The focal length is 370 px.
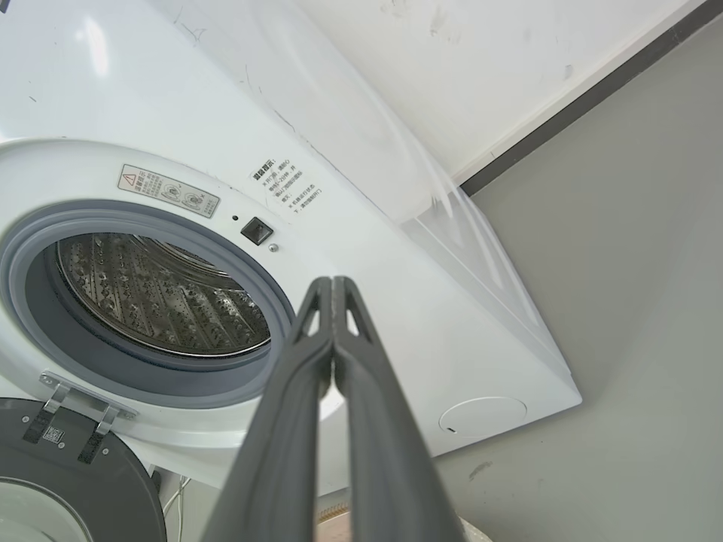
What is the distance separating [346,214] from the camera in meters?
0.294

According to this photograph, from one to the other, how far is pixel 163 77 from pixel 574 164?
0.785m

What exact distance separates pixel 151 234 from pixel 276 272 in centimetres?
11.9

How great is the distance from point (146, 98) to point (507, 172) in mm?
846

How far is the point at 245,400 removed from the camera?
19.91 inches

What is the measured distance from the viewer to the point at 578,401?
0.494 metres

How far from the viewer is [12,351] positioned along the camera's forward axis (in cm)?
43.3

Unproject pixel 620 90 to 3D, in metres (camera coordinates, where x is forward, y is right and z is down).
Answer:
(0.792, 0.533, -0.373)

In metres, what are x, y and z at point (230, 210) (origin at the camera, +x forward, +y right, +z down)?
(0.311, -0.113, -0.053)

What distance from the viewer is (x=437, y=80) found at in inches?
30.68

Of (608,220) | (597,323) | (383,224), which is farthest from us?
(608,220)

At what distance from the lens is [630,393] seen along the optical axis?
48.9 centimetres

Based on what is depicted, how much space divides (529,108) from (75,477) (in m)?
1.035

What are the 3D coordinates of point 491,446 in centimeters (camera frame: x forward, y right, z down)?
(56.9, 19.2, 26.1)

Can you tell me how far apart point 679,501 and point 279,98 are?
1.819 ft

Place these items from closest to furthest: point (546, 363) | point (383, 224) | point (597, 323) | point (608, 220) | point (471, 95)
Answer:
point (383, 224) → point (546, 363) → point (597, 323) → point (608, 220) → point (471, 95)

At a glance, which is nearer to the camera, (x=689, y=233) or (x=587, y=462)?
(x=587, y=462)

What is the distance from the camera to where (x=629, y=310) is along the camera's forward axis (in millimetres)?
548

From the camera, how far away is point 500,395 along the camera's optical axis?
0.474 m

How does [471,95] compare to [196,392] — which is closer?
[196,392]

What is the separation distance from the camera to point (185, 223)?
12.53 inches

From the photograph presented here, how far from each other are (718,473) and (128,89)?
0.636 m

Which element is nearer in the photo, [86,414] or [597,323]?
[86,414]
